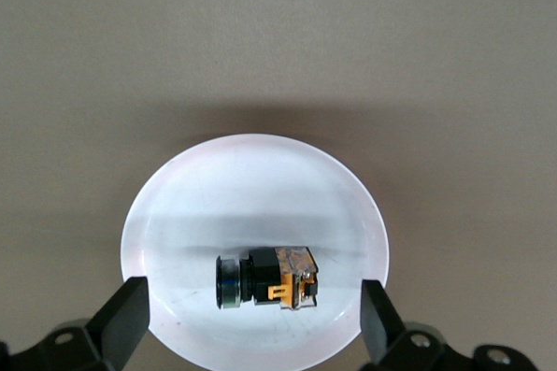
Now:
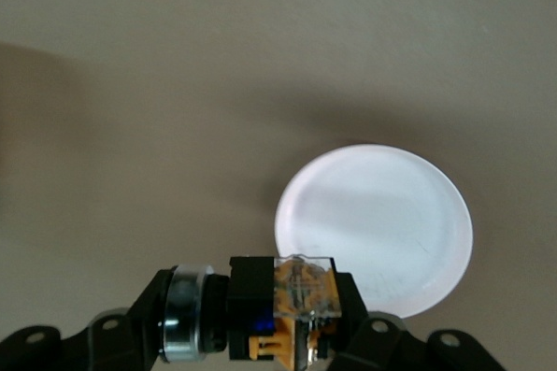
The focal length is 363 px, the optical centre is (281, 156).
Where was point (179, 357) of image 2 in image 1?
moved
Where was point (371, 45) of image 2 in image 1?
[196, 1]
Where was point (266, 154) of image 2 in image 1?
[92, 183]
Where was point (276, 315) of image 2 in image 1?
moved
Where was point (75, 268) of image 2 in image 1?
out of view
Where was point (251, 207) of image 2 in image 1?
[92, 263]
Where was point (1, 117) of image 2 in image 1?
out of view
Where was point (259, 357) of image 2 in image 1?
moved
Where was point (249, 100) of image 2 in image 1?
[47, 111]
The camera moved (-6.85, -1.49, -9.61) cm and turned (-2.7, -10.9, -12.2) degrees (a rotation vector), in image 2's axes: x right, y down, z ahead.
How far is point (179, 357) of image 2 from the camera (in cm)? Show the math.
In image 1: it moved, so can't triangulate
Depth: about 12.6 cm
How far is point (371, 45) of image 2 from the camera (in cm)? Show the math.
In image 1: (196, 1)
Lens distortion: small
With the camera's turn undone = (196, 1) rotated by (2.7, 10.9, 12.2) degrees = (301, -24)
Parallax in x = 301 - 371 = -70 px
Pixels from centre = 301 - 281 = 20 px
Depth = (focal length * move right - pixels from centre * move ahead) / parallax = (363 * (-6.85) - 20 * (-9.61)) / (-70) = (-2486.55 - (-192.2)) / (-70) = -2294.35 / (-70) = 32.8 cm
